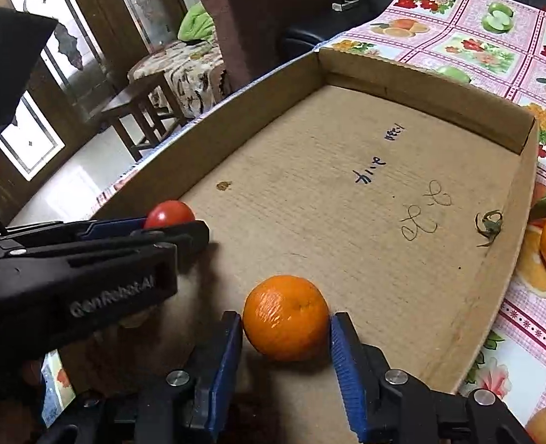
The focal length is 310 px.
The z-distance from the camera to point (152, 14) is 2349 mm.
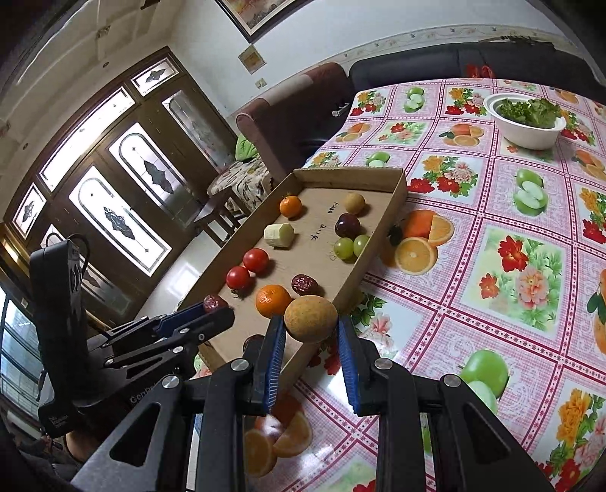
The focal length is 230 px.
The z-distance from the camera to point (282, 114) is 1214 mm.
